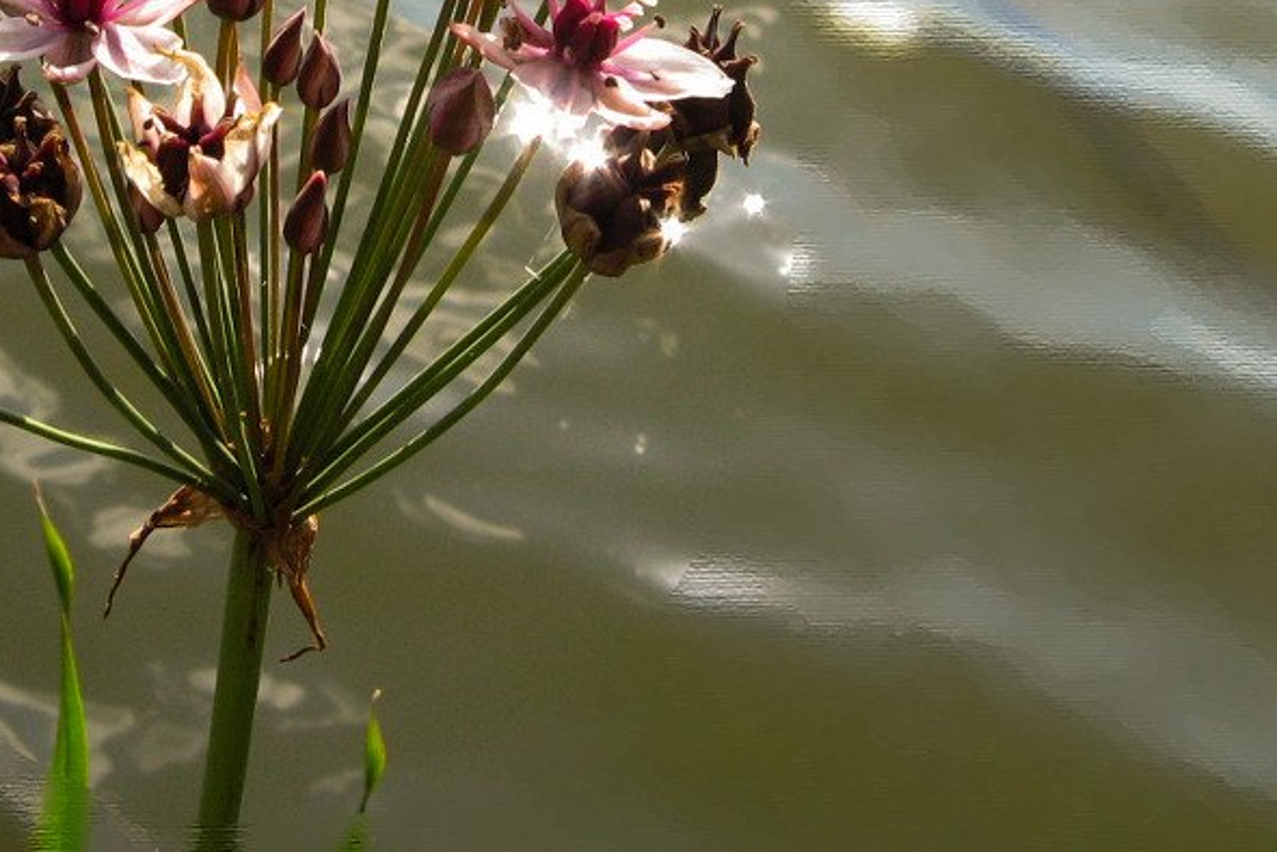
estimated depth of the spot at (541, 20) - 279 mm
range to the green grass blade located at (57, 816) - 273 mm
distance camera to the spot at (541, 563) - 372 mm
